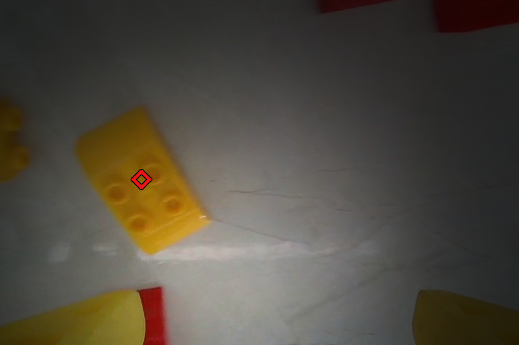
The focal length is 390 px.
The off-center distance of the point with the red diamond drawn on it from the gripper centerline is 5.5 cm to the left.
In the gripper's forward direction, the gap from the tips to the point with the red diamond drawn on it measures 7.1 cm.
